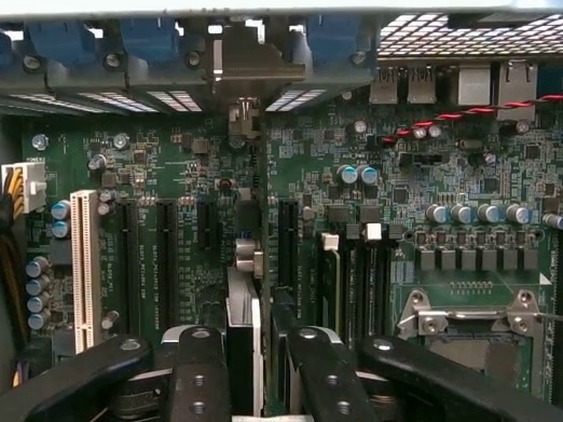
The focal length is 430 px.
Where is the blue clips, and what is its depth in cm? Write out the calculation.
Position in the image: (63, 41)
Opposite edges: (33, 44), (94, 42)
Size in the image = √((94 − 33)² + (44 − 42)²) = 61 px
Physical size ≈ 1.3 cm
Depth = focal length × physical size ÷ size in the image = 430 × 1.3 ÷ 61 = 9.2 cm
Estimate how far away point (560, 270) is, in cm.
21.6
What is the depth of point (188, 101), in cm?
15.6
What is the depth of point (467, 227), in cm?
21.6
